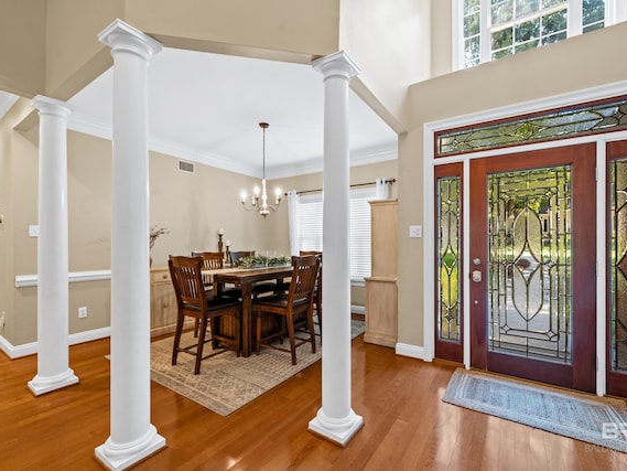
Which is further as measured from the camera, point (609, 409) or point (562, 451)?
point (609, 409)

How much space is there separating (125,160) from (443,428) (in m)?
2.55

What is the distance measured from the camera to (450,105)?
9.78 feet

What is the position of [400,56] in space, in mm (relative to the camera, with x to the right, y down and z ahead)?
(829, -1690, 2902)

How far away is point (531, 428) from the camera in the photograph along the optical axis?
6.47ft

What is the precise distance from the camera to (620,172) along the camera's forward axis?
2.30 meters

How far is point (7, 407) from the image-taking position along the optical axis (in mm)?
2361

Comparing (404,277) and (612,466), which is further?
(404,277)

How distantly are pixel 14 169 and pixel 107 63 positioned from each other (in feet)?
7.42

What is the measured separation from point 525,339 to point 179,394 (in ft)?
9.57

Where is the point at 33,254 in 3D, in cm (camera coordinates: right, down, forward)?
(-306, 21, 349)

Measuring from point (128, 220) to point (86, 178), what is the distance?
2892mm

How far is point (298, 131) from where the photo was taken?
424 centimetres

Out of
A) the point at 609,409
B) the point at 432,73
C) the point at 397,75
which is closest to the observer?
the point at 609,409

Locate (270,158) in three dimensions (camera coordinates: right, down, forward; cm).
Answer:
(-75, -137, 551)

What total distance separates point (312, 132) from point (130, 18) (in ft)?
9.02

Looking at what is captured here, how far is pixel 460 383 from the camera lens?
8.49 ft

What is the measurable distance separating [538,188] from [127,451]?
11.3ft

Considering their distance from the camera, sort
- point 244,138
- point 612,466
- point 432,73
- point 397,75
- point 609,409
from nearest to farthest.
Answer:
point 612,466 < point 609,409 < point 397,75 < point 432,73 < point 244,138

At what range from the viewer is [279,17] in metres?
1.88

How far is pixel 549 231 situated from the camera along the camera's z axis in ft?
8.34

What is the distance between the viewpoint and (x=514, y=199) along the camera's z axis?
8.80 feet

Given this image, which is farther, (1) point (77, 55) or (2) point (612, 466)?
(1) point (77, 55)
